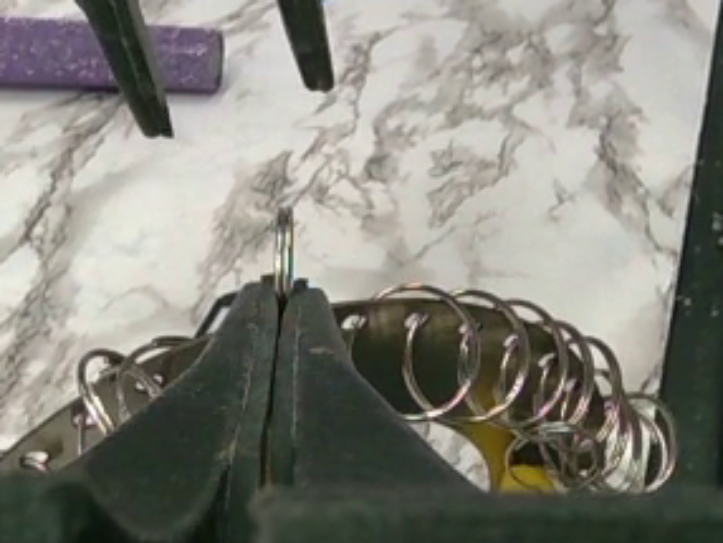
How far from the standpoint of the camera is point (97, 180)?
51.8 cm

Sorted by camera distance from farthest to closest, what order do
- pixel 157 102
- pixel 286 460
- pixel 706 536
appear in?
pixel 157 102
pixel 286 460
pixel 706 536

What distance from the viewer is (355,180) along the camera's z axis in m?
0.513

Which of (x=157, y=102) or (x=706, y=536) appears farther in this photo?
(x=157, y=102)

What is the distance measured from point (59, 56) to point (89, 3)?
441 millimetres

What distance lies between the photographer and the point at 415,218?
1.601 ft

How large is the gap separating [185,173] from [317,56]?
0.366 meters

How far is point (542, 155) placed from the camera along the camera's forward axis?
1.728 ft

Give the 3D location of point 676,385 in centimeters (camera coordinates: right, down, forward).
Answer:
(12.7, 4.5, 40.9)

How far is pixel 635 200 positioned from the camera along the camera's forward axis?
0.494 meters

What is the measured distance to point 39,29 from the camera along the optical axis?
0.573m

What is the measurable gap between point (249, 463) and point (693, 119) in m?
0.512

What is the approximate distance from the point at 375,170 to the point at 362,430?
0.433m

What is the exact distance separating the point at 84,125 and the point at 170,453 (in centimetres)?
50.4

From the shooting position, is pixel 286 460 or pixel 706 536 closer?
pixel 706 536

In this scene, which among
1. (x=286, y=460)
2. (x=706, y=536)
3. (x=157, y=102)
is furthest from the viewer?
(x=157, y=102)

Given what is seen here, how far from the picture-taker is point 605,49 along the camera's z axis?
2.003 ft

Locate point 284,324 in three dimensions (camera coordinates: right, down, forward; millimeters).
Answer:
(-10, 7, 128)

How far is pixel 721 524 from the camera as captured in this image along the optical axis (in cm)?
3.4

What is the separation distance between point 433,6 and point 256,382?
1.930 feet

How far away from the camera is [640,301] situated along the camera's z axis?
0.441 meters

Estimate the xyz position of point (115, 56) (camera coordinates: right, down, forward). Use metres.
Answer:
(-0.041, -0.036, 0.161)

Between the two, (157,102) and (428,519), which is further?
(157,102)
